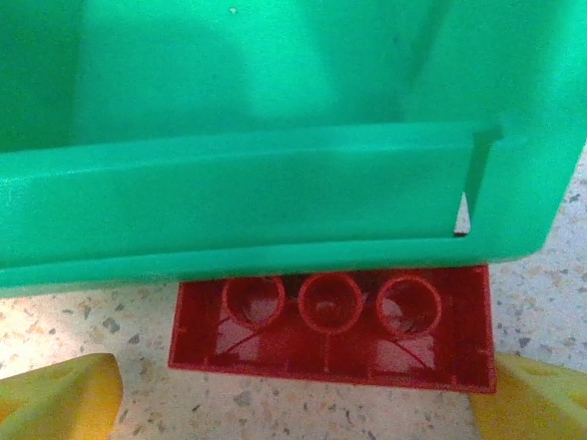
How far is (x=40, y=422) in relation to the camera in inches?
2.52

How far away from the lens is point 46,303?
105mm

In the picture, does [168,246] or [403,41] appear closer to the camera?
[168,246]

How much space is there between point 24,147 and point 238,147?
63 millimetres

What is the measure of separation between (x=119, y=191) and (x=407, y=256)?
54 millimetres

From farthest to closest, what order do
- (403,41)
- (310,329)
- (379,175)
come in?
(403,41), (310,329), (379,175)

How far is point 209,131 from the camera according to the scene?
11.4 centimetres

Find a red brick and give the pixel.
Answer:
(331, 326)

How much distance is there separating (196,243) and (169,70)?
0.072 metres

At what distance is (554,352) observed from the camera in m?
0.096

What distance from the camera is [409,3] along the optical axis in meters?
0.112

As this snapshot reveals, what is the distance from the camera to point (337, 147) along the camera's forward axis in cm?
6.6

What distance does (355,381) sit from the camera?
3.09 inches

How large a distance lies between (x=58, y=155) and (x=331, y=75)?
0.080 metres

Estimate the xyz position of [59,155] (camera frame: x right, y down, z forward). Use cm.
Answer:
(-4.1, -1.1, 6.7)

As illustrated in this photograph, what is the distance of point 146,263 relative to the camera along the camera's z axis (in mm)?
74

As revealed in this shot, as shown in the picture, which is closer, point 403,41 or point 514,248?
point 514,248

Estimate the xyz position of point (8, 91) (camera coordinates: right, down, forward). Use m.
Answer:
(-0.068, -0.031, 0.092)
